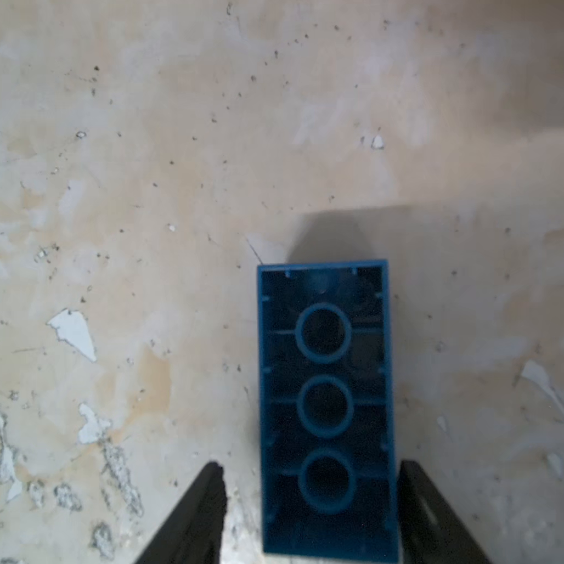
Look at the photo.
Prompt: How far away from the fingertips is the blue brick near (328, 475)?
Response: Close to 0.3 in.

